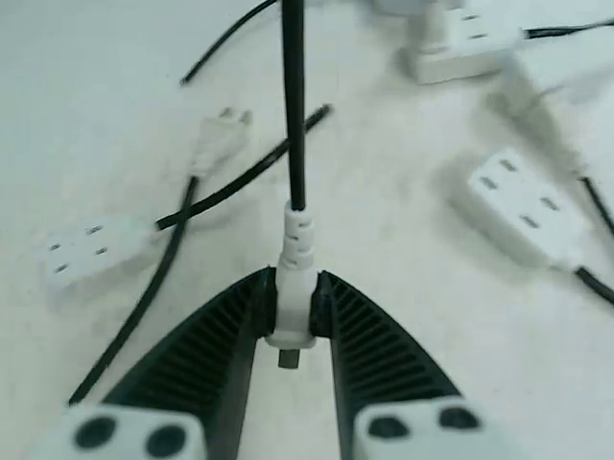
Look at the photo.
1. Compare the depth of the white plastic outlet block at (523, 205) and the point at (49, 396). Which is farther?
The point at (49, 396)
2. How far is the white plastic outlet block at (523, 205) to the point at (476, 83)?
Approx. 79 mm
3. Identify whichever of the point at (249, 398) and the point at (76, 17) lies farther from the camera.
The point at (76, 17)
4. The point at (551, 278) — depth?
Approx. 184 mm
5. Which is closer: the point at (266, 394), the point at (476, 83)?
The point at (266, 394)
